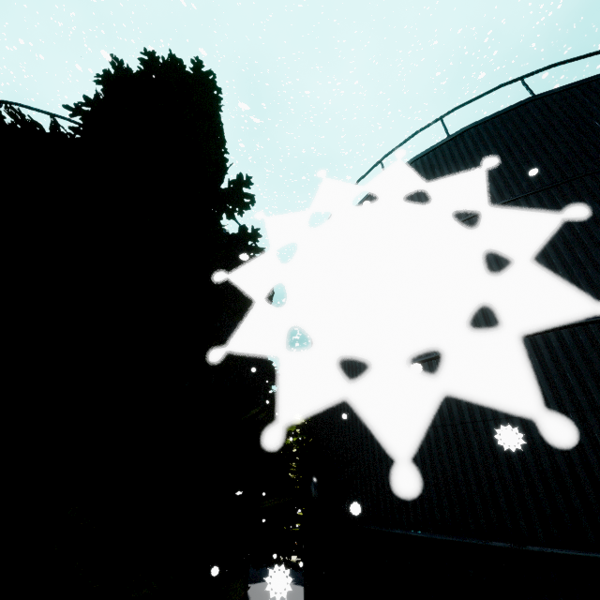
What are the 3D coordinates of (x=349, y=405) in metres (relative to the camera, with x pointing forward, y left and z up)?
(8.09, -1.33, -2.85)

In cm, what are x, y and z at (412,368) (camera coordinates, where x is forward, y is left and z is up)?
(371, -140, -85)

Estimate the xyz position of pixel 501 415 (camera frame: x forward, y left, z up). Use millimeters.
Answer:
(5125, -3435, -1978)

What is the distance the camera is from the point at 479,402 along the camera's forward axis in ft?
17.8

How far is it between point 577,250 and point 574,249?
45 millimetres

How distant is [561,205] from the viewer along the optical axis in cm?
607

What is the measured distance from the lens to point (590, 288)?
5164mm

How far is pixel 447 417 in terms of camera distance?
573 cm

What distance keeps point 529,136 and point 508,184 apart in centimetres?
151

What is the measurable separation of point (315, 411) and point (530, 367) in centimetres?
706

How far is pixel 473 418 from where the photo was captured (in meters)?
5.40

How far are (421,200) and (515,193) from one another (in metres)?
2.20

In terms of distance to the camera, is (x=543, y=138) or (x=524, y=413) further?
(x=543, y=138)

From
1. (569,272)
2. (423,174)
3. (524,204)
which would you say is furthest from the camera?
(423,174)

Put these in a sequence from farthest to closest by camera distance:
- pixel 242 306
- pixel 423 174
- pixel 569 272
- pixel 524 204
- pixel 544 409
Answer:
pixel 423 174
pixel 524 204
pixel 569 272
pixel 544 409
pixel 242 306

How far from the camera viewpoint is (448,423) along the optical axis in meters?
5.68

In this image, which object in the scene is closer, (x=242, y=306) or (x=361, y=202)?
(x=242, y=306)

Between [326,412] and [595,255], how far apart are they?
733cm

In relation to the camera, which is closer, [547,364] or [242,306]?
[242,306]

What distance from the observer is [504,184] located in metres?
6.95

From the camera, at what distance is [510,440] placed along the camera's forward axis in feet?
6.88

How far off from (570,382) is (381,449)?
147 inches

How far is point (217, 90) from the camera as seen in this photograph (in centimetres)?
549
